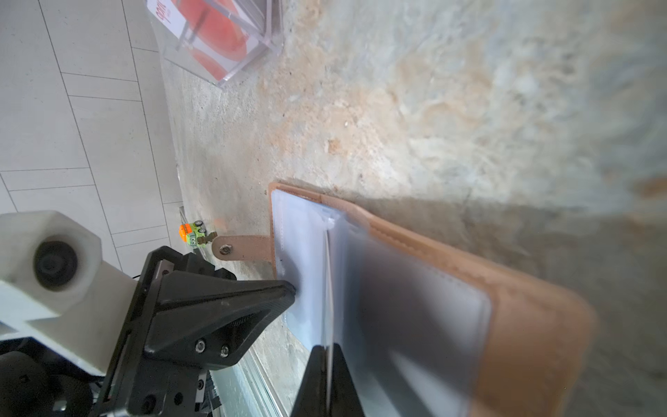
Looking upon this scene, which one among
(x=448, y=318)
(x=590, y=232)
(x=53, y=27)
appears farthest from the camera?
(x=53, y=27)

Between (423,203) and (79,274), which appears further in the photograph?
(79,274)

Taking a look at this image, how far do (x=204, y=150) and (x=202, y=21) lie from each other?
216 millimetres

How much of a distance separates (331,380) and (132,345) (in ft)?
0.41

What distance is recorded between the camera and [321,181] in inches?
4.89

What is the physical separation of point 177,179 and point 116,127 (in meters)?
0.16

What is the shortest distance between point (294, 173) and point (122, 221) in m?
0.70

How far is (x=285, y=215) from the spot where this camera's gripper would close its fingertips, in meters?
0.08

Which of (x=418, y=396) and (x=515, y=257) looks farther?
(x=418, y=396)

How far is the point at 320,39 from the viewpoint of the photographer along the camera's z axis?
0.349ft

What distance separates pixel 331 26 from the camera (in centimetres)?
9.9

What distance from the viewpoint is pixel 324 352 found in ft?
0.29

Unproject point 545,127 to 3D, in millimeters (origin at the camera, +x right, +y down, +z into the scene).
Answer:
(51, -20, 54)

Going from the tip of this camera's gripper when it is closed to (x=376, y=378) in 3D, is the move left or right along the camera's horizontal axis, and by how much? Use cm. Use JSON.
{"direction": "right", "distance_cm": 2.4}

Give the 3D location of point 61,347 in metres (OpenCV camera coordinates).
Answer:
(-0.126, 0.056, 0.112)

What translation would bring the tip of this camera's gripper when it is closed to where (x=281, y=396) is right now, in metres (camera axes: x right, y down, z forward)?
(-0.044, 0.121, 0.151)

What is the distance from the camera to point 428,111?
74 mm

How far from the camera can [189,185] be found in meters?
0.48

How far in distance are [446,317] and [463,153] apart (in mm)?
48

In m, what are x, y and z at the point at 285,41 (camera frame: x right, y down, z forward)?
(-0.021, -0.091, 0.127)

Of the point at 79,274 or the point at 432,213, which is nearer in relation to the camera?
the point at 432,213

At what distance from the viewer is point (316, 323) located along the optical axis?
14.4 centimetres

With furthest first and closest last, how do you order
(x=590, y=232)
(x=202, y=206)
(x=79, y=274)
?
(x=202, y=206), (x=79, y=274), (x=590, y=232)

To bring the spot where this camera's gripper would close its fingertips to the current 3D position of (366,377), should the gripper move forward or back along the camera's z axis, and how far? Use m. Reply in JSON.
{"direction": "forward", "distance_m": 0.018}

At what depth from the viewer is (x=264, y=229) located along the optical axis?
20.1 centimetres

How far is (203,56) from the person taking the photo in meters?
0.17

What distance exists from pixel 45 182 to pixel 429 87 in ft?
2.57
